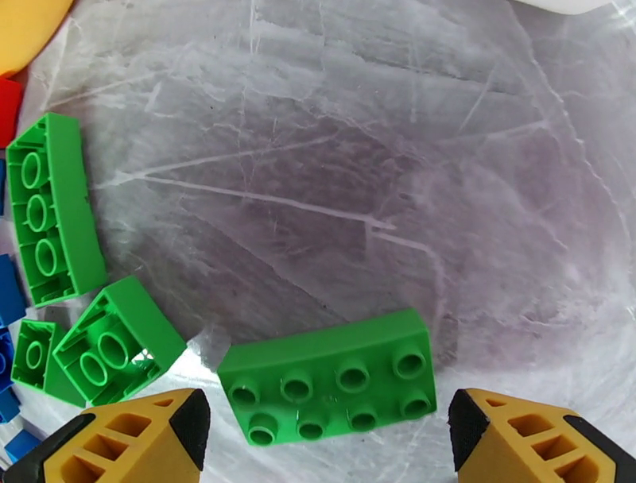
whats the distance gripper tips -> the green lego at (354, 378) 1.3cm.
